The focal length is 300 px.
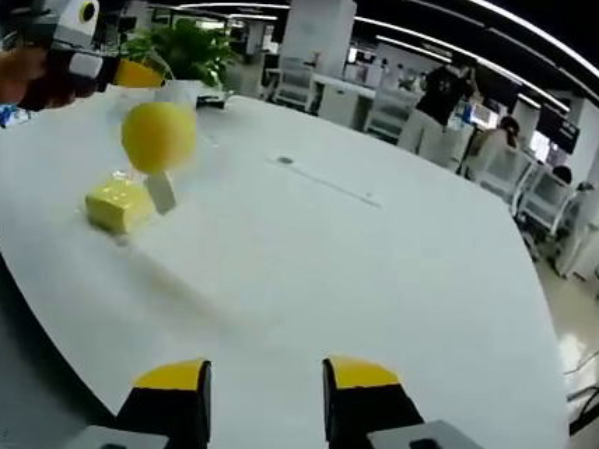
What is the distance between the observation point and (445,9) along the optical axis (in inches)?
140.05

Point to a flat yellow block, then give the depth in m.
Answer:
[118,203], 0.347 m

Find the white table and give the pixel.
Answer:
(375, 280)

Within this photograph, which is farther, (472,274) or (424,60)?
(424,60)

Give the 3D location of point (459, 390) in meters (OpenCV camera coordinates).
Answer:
(0.192, 0.188, 0.267)

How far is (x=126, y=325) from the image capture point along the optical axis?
249 millimetres

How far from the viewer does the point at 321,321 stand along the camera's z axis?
0.321m

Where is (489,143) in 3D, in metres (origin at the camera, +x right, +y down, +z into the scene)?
(1.647, -0.693, 2.099)

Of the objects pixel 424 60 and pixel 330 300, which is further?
pixel 424 60

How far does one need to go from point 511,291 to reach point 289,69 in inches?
133.55

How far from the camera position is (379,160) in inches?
35.14

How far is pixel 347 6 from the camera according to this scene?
4.505 m

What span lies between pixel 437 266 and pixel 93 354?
506mm

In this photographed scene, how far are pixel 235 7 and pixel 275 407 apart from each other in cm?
648.6

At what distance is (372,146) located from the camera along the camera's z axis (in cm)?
102.0

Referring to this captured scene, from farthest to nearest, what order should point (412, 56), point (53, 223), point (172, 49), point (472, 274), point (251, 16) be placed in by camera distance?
point (412, 56) → point (251, 16) → point (172, 49) → point (472, 274) → point (53, 223)

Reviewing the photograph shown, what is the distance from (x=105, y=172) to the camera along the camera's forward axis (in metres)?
0.480

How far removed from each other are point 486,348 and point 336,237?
0.293 metres

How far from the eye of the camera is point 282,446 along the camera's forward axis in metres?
0.193
